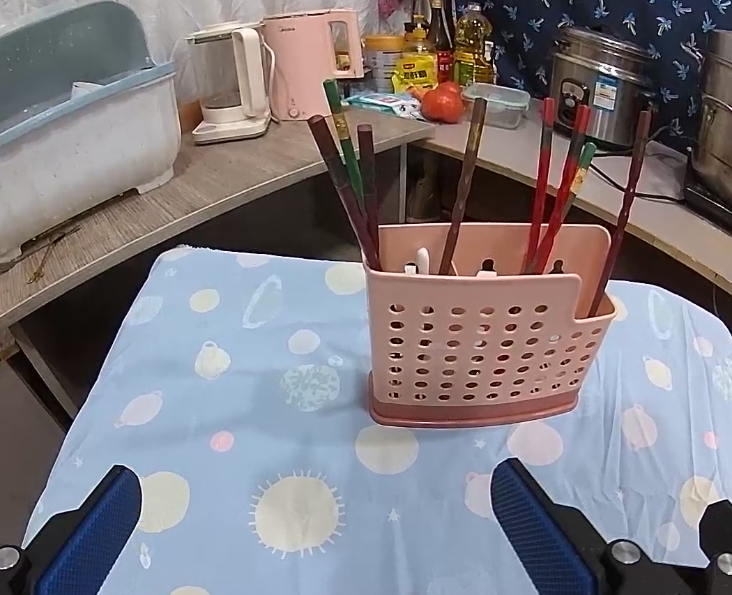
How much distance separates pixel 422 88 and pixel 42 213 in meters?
0.842

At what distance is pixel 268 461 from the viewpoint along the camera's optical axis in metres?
0.305

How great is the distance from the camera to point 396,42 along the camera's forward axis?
922 mm

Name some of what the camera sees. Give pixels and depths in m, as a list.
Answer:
- curved counter [242, 164]: 0.631 m
- blue patterned cloth [311, 513]: 0.274 m
- pink perforated utensil holder [486, 339]: 0.276 m
- white-and-blue dish drainer [46, 136]: 0.398 m

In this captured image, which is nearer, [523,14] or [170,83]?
[170,83]

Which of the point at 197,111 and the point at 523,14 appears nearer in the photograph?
the point at 197,111

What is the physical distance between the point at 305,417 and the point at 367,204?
0.633 ft

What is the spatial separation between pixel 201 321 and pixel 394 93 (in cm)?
78.1

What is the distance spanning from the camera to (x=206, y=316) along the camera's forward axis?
0.425 m

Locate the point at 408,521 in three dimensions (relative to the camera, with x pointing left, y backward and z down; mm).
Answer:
(-33, -269, 154)

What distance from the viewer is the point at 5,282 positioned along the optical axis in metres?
0.407

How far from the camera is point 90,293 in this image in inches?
19.83

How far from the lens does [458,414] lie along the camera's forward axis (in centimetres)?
32.8

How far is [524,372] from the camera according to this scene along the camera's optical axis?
0.300 metres

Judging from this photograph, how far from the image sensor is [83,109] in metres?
0.417

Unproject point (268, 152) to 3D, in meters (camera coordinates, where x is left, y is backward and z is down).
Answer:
(0.156, -0.671, -0.243)

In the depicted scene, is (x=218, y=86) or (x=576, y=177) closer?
(x=576, y=177)

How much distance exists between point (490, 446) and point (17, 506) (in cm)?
75.9
